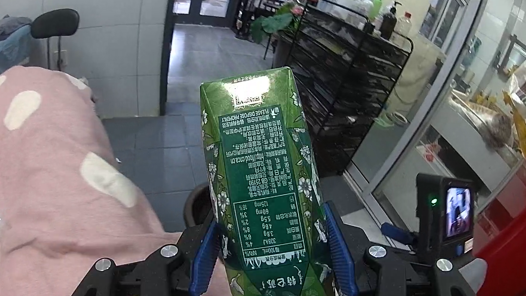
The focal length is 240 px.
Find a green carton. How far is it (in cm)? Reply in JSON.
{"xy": [260, 160], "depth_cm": 10.6}
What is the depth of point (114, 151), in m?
1.024
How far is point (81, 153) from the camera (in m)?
0.179
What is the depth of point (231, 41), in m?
3.379
